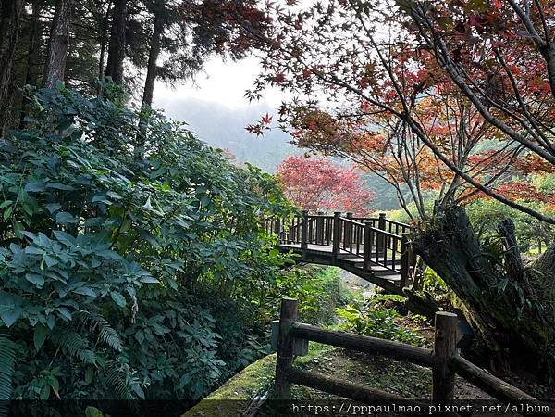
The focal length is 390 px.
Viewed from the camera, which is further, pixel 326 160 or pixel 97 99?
pixel 326 160

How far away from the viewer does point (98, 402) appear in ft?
7.79

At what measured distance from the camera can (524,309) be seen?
10.5 ft

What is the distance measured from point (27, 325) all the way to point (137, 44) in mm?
6993

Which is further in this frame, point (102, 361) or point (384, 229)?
point (384, 229)

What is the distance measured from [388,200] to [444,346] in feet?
69.3

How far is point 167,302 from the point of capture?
282 cm

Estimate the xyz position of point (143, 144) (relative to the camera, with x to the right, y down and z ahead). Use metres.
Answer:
(-1.11, -0.54, 3.23)

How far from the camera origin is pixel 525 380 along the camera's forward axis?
323 centimetres

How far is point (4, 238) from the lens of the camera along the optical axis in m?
2.58

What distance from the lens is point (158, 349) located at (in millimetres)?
2678

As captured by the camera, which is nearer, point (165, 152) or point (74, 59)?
point (165, 152)

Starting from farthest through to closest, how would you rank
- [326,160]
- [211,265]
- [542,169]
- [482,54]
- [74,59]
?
[326,160], [74,59], [542,169], [211,265], [482,54]

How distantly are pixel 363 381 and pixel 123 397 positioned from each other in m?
1.86

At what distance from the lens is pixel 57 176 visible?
2.16 m

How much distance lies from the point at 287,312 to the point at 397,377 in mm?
1374

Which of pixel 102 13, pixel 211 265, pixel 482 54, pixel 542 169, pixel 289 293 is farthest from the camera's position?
pixel 102 13

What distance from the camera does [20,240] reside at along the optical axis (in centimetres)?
233

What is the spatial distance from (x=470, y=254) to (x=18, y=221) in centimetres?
344

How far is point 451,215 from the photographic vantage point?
11.3 ft

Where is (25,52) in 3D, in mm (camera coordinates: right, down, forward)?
(-5989, -3703, 9211)

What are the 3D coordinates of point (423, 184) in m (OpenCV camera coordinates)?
(3.21, -0.52, 8.55)

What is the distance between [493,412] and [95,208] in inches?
121
